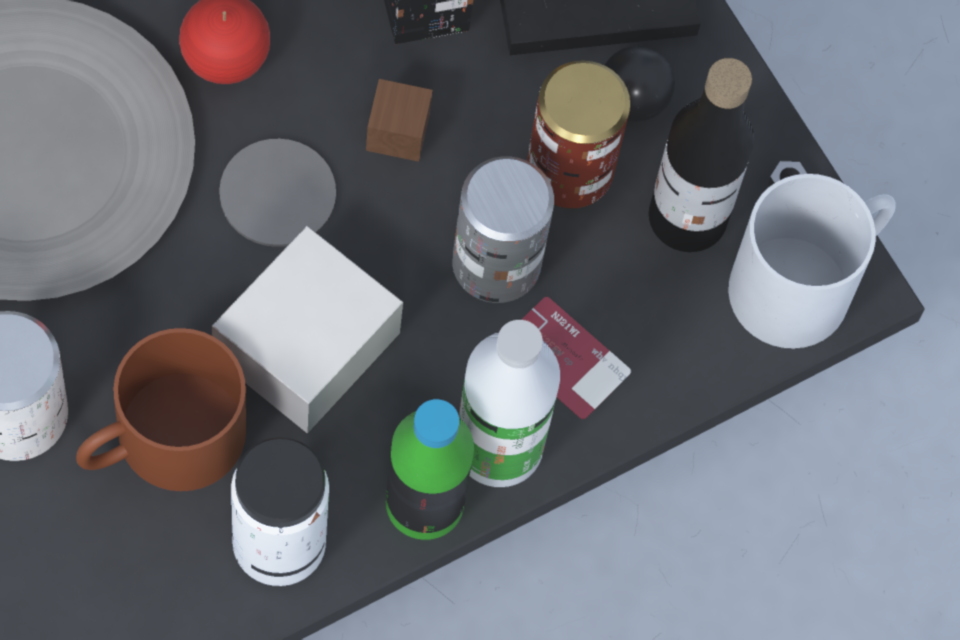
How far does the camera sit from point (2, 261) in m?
2.345

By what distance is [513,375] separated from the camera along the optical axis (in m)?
2.156

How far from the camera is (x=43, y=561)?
227.2 cm

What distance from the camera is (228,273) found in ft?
7.756

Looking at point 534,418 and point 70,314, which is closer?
point 534,418

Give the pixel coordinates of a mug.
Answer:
[804, 251]

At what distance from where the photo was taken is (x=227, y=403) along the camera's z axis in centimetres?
232.1

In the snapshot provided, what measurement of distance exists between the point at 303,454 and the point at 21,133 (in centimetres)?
39.2

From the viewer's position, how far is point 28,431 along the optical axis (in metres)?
2.246

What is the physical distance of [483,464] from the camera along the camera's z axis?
2.279 metres

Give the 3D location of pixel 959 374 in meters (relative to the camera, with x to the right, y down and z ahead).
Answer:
(0.456, 0.052, 3.049)

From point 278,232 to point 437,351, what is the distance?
0.149 meters

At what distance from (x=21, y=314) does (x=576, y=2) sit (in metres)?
0.508

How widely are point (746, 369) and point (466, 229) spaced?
9.58 inches

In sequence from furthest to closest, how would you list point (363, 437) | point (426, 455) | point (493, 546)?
point (493, 546), point (363, 437), point (426, 455)

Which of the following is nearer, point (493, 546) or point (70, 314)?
point (70, 314)

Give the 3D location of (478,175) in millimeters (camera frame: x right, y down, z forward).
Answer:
(-1, -102, 2272)

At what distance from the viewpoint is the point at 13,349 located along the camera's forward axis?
2.213m
